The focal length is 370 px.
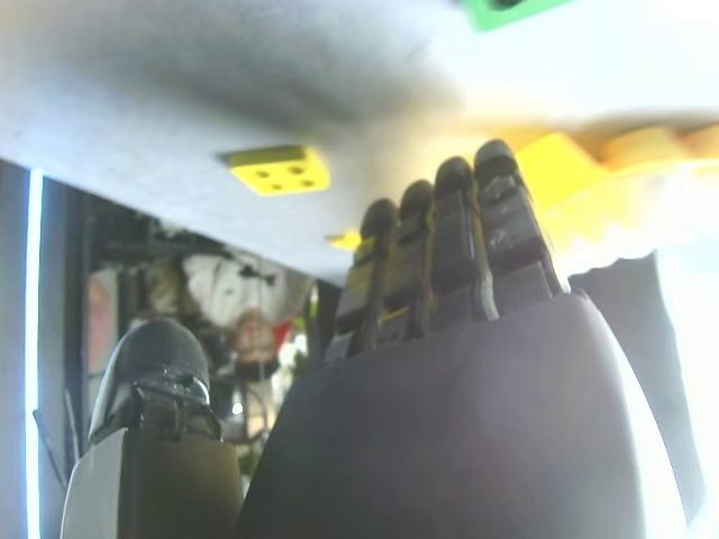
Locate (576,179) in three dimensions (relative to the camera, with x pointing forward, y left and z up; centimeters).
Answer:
(16.7, -8.7, 4.9)

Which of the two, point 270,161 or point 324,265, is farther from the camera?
point 324,265

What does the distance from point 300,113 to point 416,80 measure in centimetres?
4.8

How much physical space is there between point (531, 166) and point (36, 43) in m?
0.182

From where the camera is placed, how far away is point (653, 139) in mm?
179

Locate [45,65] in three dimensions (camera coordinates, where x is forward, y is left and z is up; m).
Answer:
(0.108, 0.102, 0.067)

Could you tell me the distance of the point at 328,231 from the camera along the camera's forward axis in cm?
32.0

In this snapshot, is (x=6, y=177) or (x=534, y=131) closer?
(x=534, y=131)

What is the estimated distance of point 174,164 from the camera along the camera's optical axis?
0.177m

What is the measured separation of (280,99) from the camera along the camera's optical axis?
0.138 metres

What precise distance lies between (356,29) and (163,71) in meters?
0.063

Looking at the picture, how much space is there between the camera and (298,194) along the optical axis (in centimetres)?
23.2

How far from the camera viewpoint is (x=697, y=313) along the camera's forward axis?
475mm

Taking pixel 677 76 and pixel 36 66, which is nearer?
pixel 36 66

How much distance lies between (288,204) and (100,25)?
152 millimetres

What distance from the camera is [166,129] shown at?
0.149 meters

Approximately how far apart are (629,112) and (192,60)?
183 millimetres

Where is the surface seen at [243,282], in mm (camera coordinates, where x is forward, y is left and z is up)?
(900, 343, 12)

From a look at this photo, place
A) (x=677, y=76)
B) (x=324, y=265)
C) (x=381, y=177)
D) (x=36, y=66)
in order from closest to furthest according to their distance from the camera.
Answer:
(x=36, y=66), (x=677, y=76), (x=381, y=177), (x=324, y=265)

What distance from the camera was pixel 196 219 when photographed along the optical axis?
0.256 metres

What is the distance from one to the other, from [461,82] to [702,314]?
1.688 ft

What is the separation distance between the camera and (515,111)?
16.2 cm

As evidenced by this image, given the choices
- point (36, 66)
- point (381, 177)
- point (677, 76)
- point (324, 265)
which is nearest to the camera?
point (36, 66)
